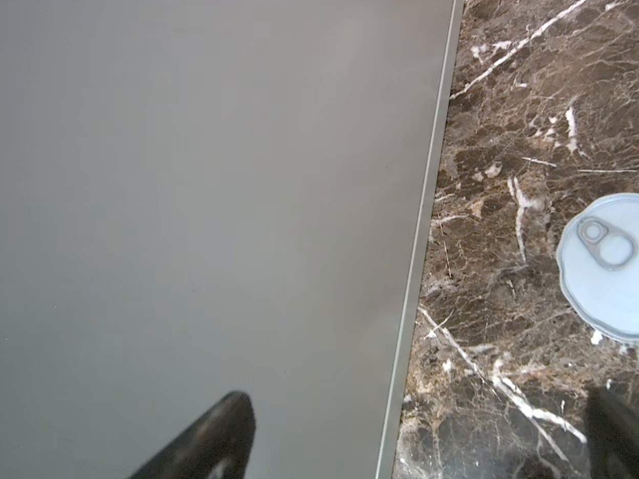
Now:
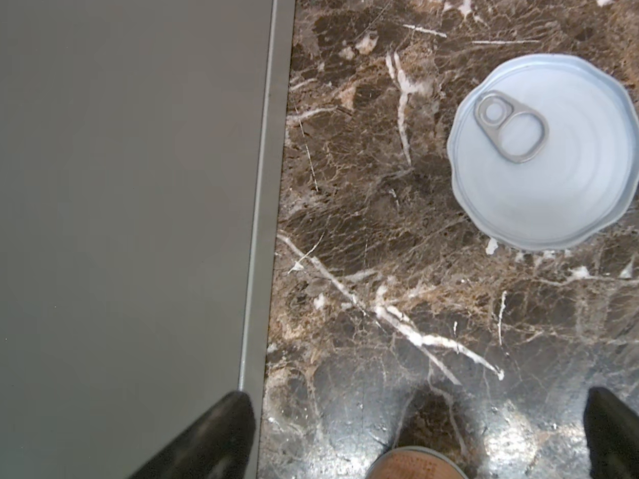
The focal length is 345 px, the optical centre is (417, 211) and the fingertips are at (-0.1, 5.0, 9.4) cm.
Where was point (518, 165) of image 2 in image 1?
[614, 272]
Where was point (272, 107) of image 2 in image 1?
[423, 214]
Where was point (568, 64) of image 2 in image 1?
out of view
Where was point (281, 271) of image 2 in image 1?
[418, 336]
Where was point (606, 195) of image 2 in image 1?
out of view
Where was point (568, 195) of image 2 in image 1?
out of view
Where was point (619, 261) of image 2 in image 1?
out of view
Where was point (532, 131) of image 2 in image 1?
[625, 247]
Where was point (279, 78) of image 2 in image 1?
[429, 194]
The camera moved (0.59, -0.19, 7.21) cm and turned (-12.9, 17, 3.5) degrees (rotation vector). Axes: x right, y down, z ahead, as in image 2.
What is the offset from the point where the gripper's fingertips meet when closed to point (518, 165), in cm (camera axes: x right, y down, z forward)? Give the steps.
In image 1: (614, 272)
Lens distortion: small
Without the rotation = (614, 272) rotated by (12.9, -17, -3.5) degrees = (494, 183)
Shift in x = 494 - 518 = -24 px
Pixels from centre = 494 - 417 = 77 px
Depth = (focal length × move right - pixels from centre × move ahead) / shift = (345 × 0.59 - 77 × 7.21) / (-24) = (203.55 - 555.17) / (-24) = -351.62 / (-24) = 14.7 cm
Right of the camera = (x - centre x) × depth / focal length = (518 - 417) × 14.7 / 345 = 4.3 cm
Down from the camera = (y - centre y) × depth / focal length = (165 - 211) × 14.7 / 345 = -2.0 cm
Offset = (right, down, depth) - fingertips = (4.3, -2.0, 14.7) - (-0.1, 5.0, 9.4) = (4.4, -7.0, 5.3) cm
Would closing now pinch that exact spot? no
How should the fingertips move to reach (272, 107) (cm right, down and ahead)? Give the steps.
In image 1: (423, 214)
Lens distortion: small
Without the rotation = (423, 214) rotated by (12.9, -17, -3.5) degrees = (314, 136)
Shift in x = 314 - 272 = 42 px
Pixels from centre = 314 - 417 = -103 px
Depth = (focal length × move right - pixels from centre × move ahead) / shift = (345 × 0.59 - (-103) × 7.21) / 42 = (203.55 - (-742.63)) / 42 = 946.18 / 42 = 22.5 cm
Right of the camera ≈ -9.5 cm
Down from the camera ≈ -6.4 cm
Offset = (right, down, depth) - fingertips = (-9.5, -6.4, 22.5) - (-0.1, 5.0, 9.4) = (-9.4, -11.4, 13.1) cm
Would closing now pinch that exact spot? no
